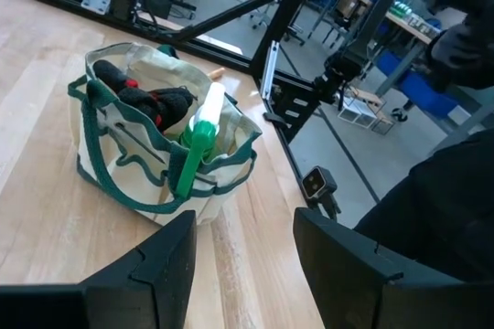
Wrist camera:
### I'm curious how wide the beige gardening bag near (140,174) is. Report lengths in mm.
193

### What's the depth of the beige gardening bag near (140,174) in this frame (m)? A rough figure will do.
0.27

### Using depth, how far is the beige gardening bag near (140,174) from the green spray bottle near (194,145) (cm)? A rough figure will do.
8

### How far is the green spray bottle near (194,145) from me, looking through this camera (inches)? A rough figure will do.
8

